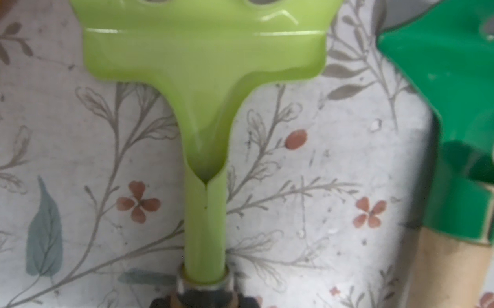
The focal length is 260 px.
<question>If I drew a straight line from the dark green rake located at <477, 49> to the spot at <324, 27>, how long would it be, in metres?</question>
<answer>0.045 m</answer>
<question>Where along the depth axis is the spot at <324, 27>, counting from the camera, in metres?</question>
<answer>0.084 m</answer>
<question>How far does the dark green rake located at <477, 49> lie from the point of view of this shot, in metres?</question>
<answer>0.092 m</answer>
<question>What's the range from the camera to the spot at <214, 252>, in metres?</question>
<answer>0.080 m</answer>
